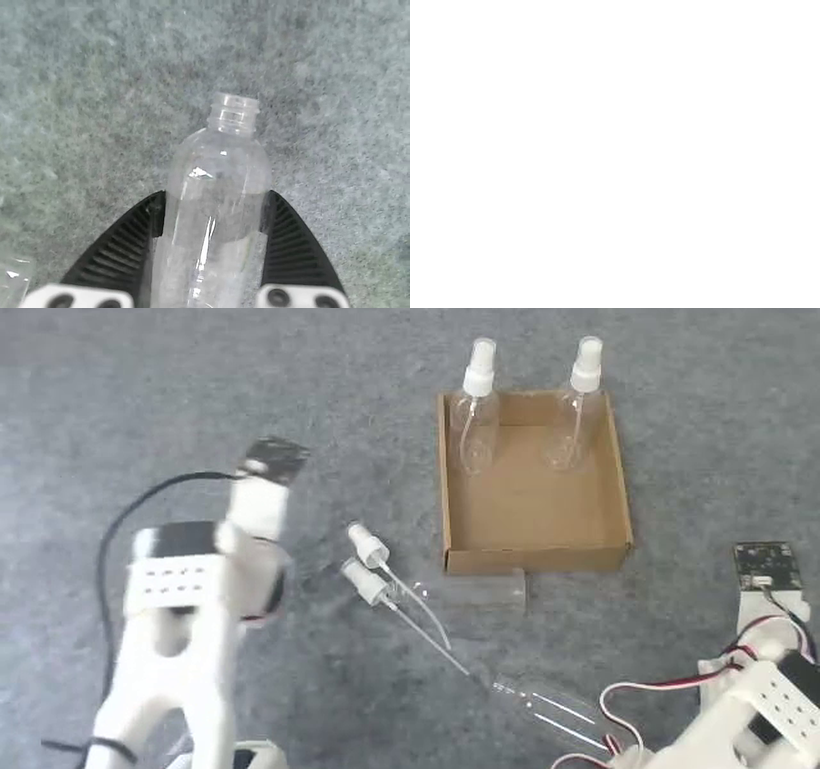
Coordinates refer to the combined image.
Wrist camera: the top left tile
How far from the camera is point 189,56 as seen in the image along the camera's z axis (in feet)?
0.452

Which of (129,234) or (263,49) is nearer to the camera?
(129,234)

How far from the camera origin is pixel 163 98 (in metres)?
0.140

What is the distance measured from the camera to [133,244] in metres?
0.098

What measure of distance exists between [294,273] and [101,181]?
99 mm

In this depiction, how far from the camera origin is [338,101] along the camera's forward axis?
157mm

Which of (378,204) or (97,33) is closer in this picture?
(97,33)

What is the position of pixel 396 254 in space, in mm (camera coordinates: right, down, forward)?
(127, 67, 191)

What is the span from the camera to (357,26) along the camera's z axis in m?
0.149

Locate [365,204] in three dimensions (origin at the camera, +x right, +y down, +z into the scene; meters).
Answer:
(0.098, 0.031, 0.176)

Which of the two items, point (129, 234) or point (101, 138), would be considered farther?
point (101, 138)

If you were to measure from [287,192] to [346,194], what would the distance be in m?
0.038

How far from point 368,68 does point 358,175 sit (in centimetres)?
6.0

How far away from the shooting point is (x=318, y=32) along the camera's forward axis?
0.480 ft

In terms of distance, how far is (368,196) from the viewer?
6.90 inches

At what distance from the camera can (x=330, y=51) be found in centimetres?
15.0

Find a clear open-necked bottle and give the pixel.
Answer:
(219, 174)

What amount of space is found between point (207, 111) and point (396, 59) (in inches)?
4.22
